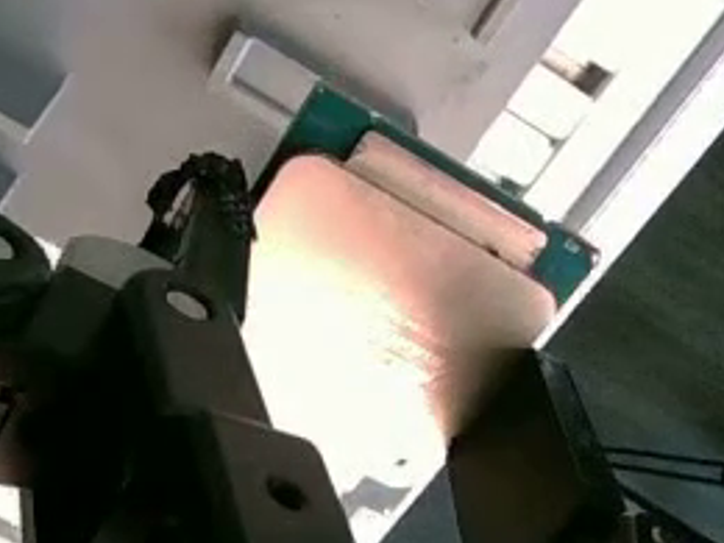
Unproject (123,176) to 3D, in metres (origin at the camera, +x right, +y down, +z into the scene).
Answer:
(-0.069, -0.027, 0.322)

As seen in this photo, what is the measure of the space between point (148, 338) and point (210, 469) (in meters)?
0.021

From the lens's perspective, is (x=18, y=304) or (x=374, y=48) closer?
(x=18, y=304)

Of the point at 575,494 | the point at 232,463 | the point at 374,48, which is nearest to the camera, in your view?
the point at 232,463

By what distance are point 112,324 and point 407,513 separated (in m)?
1.357

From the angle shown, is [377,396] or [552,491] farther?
[377,396]

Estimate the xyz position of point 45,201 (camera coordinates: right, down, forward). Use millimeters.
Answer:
(-93, -20, 325)

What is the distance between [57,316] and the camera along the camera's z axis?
0.108 meters

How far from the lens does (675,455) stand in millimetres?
1267

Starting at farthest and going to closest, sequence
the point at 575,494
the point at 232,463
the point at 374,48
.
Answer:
the point at 374,48, the point at 575,494, the point at 232,463

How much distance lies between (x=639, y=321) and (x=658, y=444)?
0.601ft

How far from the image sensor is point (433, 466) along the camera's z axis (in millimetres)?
164

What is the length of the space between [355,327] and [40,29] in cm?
18.8

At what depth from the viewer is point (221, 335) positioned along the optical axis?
0.108 m

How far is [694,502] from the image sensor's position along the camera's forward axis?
1276 mm

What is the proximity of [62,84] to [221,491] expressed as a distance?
246 mm

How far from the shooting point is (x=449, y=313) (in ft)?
0.500

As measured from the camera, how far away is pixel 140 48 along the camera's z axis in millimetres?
306

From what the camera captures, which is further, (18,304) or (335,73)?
(335,73)

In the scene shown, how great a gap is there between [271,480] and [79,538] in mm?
27

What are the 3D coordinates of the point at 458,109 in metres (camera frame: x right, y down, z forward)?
(0.026, -0.044, 0.314)

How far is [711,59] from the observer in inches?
12.52

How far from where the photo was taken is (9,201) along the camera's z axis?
324 millimetres
